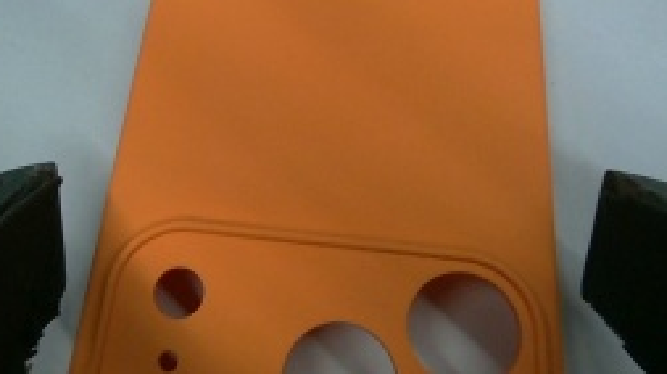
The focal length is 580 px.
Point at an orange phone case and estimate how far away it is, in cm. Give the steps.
Pixel: (330, 180)
Opposite edges: (119, 144), (547, 144)
Apparent span = 547 − 119 = 428 px
True span ≈ 7.3 cm
Distance = focal length × true span ÷ apparent span = 580 × 7.3 ÷ 428 = 9.9 cm
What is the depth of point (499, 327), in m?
0.090
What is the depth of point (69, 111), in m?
0.116
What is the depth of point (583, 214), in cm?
10.6
